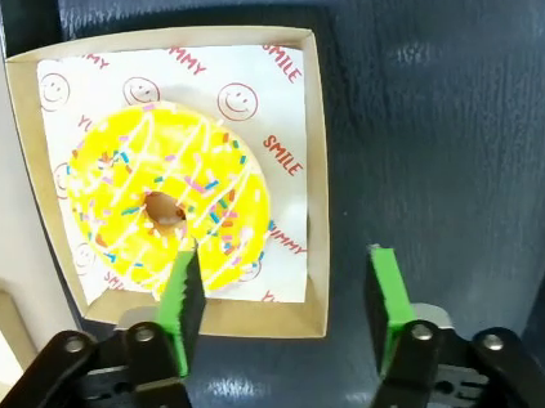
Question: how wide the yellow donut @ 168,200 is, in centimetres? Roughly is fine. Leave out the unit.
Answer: 9

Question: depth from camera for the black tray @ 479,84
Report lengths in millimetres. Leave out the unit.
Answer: 191

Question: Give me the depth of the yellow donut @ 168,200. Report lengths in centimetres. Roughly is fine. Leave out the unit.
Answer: 19

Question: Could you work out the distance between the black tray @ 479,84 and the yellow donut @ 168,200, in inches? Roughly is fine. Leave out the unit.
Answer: 6

